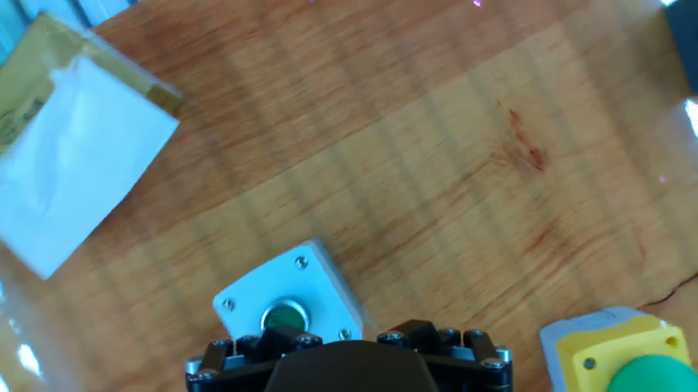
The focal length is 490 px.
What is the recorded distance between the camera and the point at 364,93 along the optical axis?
376 millimetres

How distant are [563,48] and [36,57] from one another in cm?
36.8

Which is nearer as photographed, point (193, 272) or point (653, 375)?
point (653, 375)

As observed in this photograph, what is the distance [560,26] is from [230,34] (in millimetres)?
249

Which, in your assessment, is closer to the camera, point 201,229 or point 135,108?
point 135,108

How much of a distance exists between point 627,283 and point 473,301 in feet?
0.384

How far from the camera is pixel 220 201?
0.379 meters

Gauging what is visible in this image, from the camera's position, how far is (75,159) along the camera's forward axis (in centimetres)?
32.2

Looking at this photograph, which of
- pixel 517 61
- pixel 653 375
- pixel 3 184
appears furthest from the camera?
pixel 517 61

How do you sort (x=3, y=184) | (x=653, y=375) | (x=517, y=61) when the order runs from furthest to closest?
(x=517, y=61), (x=3, y=184), (x=653, y=375)

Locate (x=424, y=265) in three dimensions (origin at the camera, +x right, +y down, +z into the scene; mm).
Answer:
(55, 48, 378)

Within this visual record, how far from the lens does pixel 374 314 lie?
379 millimetres

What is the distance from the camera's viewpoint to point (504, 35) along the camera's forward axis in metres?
0.373

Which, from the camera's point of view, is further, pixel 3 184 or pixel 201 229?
pixel 201 229

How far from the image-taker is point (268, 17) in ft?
1.233

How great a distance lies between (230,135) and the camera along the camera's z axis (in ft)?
1.241

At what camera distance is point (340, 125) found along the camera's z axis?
1.236 feet

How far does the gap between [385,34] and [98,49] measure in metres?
0.200

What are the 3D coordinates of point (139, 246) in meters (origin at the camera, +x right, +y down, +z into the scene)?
(-0.165, 0.034, 0.381)

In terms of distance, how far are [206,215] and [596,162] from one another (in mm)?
299

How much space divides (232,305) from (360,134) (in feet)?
0.519

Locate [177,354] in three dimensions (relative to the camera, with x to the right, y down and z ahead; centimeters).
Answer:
(-13.6, 11.7, 38.2)

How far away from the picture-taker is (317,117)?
0.377 metres
